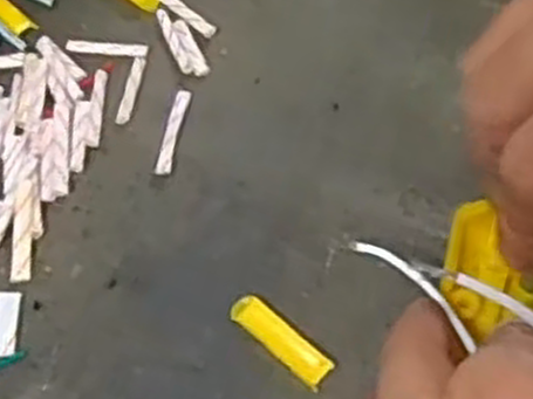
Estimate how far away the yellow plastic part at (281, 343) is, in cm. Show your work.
Endpoints: (236, 301), (325, 378)
Actual size ~ 3.1 cm
Size in pixels = sqrt((325 - 236)**2 + (378 - 301)**2) = 118 px
Focal length ~ 930 px
Depth = focal length * actual size / size in pixels = 930 * 3.1 / 118 = 24.4 cm
